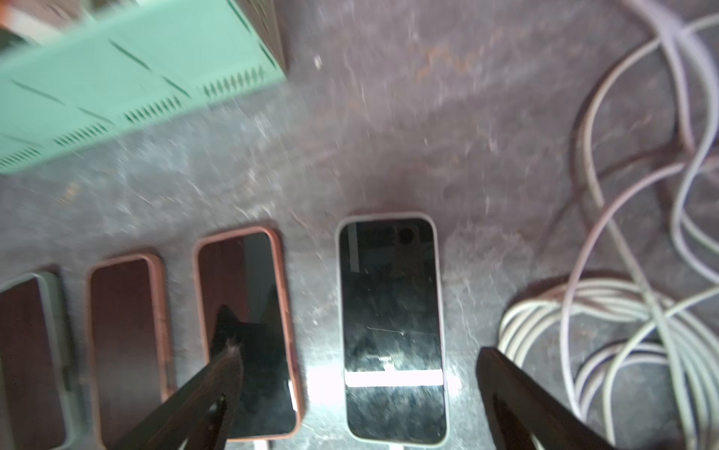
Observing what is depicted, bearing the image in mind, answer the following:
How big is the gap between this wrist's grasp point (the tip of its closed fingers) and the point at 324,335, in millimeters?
113

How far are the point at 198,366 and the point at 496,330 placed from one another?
244 millimetres

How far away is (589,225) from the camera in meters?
0.175

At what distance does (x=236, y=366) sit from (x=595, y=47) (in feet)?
0.950

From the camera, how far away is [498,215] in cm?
18.6

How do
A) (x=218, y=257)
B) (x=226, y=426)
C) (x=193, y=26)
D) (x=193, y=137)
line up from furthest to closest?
(x=193, y=137) > (x=218, y=257) > (x=193, y=26) > (x=226, y=426)

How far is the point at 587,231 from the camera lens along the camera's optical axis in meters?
0.175

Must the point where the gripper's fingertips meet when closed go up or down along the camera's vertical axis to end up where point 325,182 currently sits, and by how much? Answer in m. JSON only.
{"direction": "up", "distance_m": 0.081}

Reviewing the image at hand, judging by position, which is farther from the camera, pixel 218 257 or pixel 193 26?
pixel 218 257

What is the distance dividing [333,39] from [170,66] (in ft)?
0.419

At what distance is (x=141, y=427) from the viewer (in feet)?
0.202

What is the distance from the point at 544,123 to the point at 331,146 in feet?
0.529

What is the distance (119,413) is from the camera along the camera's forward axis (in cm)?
22.0

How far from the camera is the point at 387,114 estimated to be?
0.206m

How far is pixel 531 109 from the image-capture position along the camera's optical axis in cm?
18.7

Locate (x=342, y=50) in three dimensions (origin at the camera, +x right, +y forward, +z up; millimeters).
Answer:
(-10, 216, 136)

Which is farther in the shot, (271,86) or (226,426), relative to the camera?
(271,86)

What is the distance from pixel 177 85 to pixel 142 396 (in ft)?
0.810

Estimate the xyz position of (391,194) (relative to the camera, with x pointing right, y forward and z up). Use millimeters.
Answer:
(29, 201, 20)

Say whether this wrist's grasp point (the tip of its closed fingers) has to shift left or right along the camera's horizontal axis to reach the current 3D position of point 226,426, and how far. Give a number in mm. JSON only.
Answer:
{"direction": "left", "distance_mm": 45}

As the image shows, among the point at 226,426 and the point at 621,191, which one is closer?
the point at 226,426

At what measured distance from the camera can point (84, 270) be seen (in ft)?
0.812

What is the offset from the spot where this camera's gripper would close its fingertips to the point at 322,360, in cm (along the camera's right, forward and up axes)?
(-2.6, 10.4, -5.2)

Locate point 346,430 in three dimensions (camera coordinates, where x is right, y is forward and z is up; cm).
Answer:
(-0.6, 19.2, -14.9)

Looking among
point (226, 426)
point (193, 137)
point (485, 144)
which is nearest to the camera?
point (226, 426)

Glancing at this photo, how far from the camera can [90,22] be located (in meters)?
0.148

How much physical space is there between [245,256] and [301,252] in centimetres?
4.7
